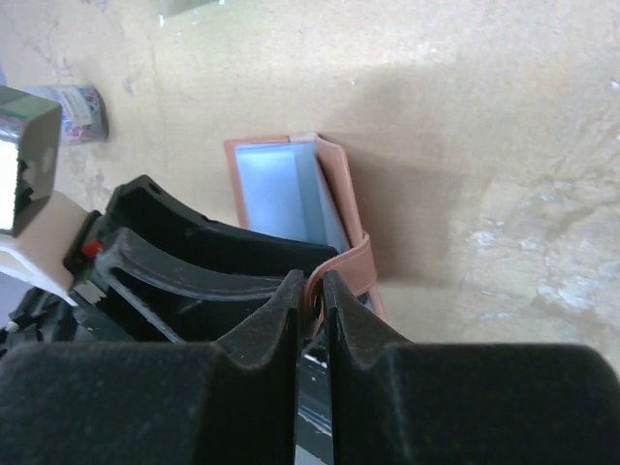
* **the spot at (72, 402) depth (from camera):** 0.031 metres
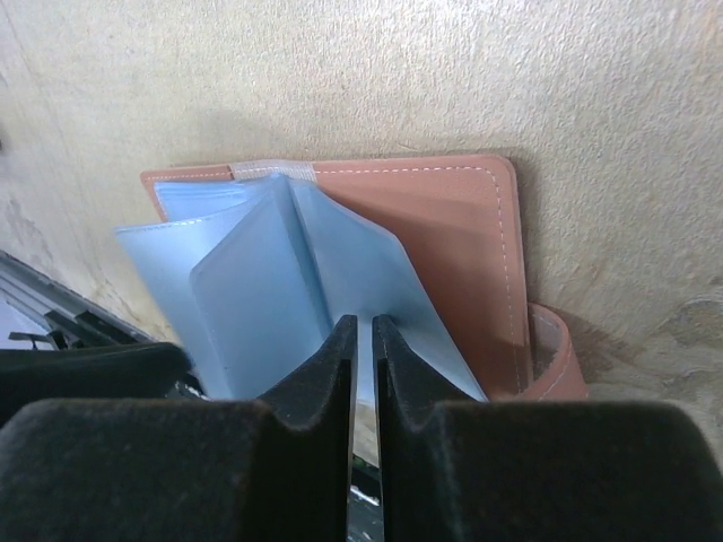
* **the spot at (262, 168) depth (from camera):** 0.146 metres
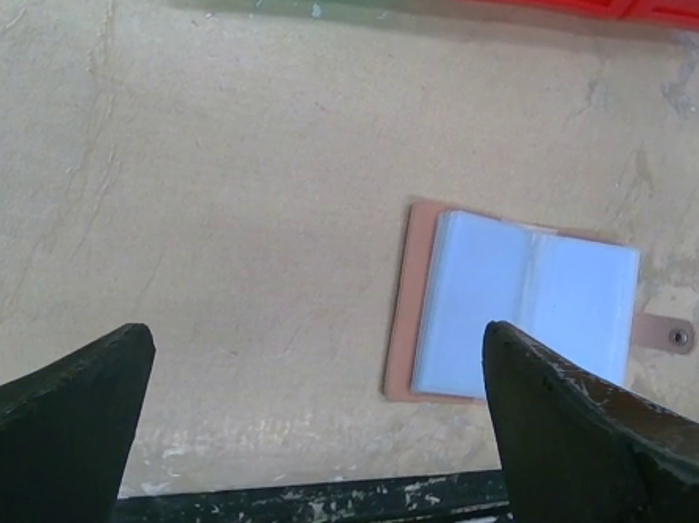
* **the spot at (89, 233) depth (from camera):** 0.250 metres
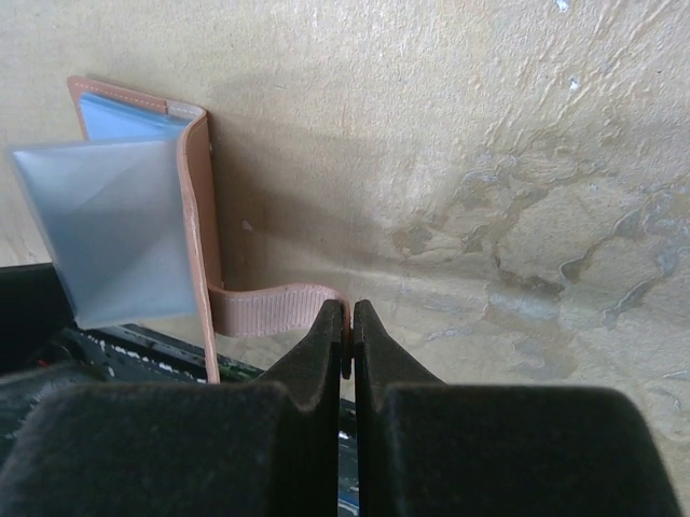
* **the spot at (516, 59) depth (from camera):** 0.114 metres
